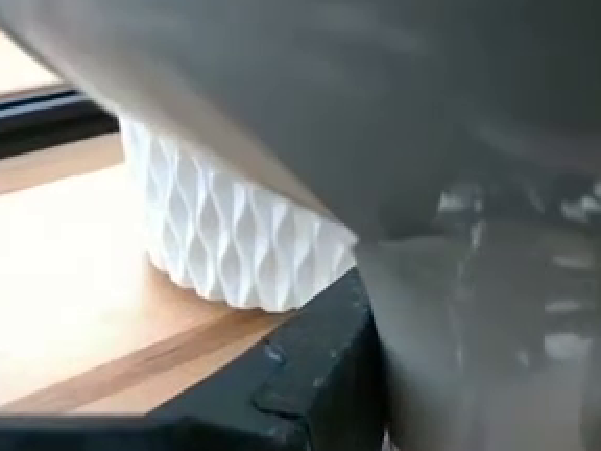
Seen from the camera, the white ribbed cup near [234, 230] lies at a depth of 8.6 inches.
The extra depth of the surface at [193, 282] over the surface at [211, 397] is 6.9 inches.
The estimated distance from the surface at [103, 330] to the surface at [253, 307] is 1.9 inches.
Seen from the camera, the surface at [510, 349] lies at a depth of 2.6 inches.
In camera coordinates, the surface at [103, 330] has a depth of 9.4 inches.
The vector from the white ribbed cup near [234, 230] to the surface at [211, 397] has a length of 6.0 inches.
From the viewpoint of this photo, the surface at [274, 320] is 9.4 inches away.
